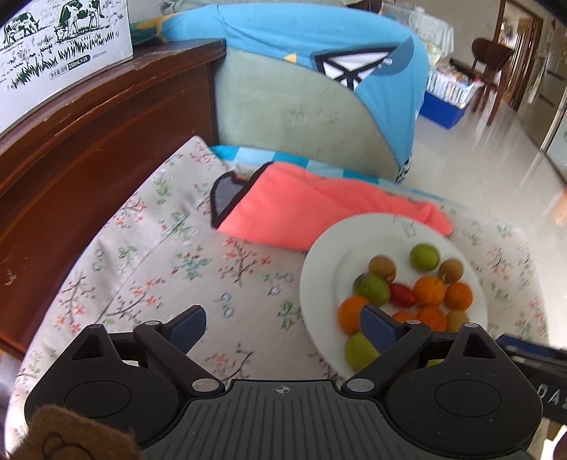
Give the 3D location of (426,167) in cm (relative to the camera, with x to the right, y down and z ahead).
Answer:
(63.1, -34.5, 101.9)

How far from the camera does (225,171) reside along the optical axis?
0.364 m

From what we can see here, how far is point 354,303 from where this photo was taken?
0.669 ft

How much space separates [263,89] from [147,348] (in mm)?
383

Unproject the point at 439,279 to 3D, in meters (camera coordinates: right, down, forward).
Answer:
(0.166, 0.036, 0.246)

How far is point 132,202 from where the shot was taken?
0.859 ft

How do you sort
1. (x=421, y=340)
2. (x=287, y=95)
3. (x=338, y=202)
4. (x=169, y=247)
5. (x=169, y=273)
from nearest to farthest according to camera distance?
(x=421, y=340) → (x=169, y=273) → (x=169, y=247) → (x=338, y=202) → (x=287, y=95)

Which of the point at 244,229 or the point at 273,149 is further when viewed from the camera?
the point at 273,149

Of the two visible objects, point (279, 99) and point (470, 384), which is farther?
point (279, 99)

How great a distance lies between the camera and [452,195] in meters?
0.905

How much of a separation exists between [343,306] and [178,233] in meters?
0.199

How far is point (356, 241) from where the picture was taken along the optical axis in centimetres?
27.2

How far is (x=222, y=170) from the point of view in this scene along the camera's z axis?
0.363 metres

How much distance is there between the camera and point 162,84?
25.4 centimetres

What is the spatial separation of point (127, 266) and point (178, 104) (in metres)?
0.220

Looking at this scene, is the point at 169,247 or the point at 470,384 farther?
the point at 169,247

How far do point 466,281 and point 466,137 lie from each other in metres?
1.648

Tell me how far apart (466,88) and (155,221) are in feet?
5.487

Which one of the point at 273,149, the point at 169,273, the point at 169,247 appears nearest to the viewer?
the point at 169,273

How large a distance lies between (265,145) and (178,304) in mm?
303

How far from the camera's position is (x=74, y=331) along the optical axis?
186 mm

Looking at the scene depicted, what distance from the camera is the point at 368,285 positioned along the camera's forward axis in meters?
0.217

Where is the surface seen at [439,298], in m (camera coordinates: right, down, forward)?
(0.147, 0.050, 0.215)
